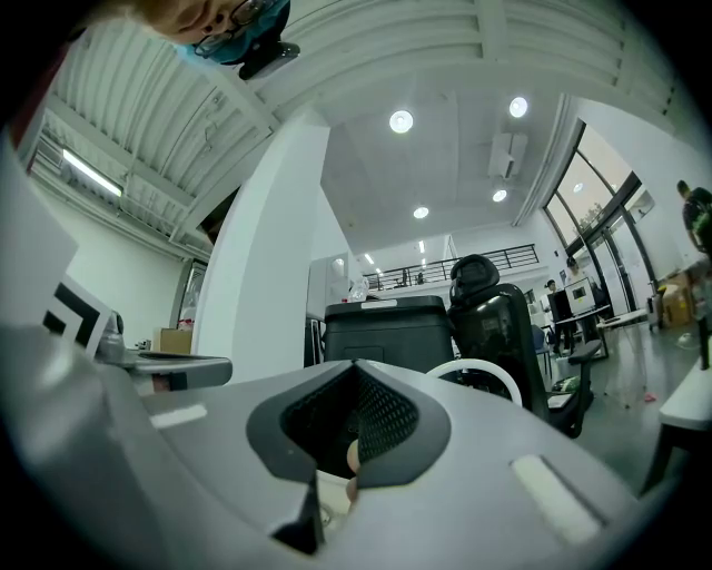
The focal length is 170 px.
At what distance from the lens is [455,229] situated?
606.0 centimetres

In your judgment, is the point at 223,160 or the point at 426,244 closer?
the point at 223,160

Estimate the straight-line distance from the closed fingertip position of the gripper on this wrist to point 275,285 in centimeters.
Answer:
41.6

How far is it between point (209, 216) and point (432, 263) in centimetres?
644.5

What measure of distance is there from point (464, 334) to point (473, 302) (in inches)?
6.53

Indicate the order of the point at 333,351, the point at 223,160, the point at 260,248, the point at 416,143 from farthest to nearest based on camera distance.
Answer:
the point at 416,143, the point at 223,160, the point at 333,351, the point at 260,248

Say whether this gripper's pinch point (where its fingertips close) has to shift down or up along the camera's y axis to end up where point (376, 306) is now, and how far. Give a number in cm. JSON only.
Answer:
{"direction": "down", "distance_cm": 4.5}

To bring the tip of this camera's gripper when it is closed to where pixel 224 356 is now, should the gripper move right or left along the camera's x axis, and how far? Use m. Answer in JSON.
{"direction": "left", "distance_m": 0.290}

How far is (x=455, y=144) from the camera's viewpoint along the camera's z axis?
136.59 inches

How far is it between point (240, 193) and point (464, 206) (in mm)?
6539

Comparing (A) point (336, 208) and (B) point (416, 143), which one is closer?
(B) point (416, 143)

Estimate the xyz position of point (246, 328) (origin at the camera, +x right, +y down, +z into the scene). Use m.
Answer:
(-0.256, 0.114, 0.345)

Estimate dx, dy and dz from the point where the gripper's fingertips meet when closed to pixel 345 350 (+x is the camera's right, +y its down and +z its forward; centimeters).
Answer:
(-3.7, 23.0, 54.6)

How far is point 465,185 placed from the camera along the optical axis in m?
4.492

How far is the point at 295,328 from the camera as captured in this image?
0.499 m

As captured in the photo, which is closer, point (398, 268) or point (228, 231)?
point (228, 231)

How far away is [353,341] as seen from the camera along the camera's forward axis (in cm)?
65.5

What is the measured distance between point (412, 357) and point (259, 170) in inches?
39.28

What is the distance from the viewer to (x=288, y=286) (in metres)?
0.504

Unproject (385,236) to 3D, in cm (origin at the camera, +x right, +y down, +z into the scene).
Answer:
(121.3, -181.6, 682.1)

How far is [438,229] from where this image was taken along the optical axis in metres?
6.210

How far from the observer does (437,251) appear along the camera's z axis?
630.7 centimetres

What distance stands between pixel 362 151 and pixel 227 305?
16.918 ft

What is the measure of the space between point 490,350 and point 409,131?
16.592 ft

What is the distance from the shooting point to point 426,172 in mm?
4360

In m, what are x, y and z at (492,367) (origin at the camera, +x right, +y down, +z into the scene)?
(0.217, 0.140, 0.208)

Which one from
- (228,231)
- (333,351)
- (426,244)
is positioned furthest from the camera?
(426,244)
